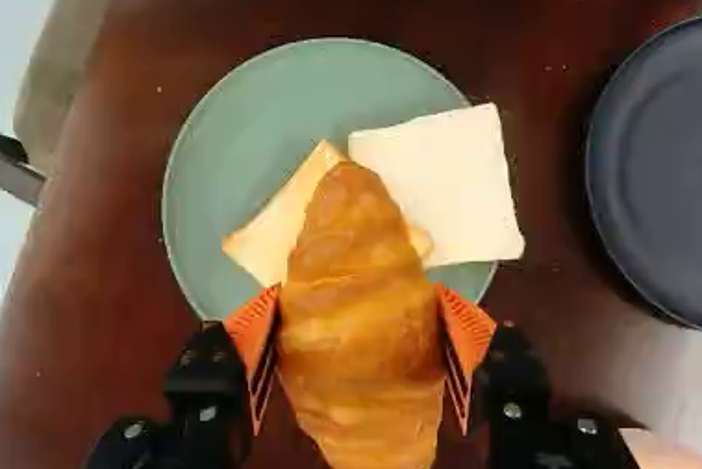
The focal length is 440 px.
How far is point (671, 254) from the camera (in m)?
0.348
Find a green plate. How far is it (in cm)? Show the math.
Position in the image: (239, 123)
Opposite edges: (167, 249), (393, 48)
Size in the image = √((393 − 167)² + (249 − 48)²) = 302 px
Actual size ≈ 23.1 cm
Distance from the camera = focal length × actual size / size in the image = 440 × 23.1 / 302 = 33.7 cm
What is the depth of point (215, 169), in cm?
34.3
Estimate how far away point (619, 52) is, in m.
0.363
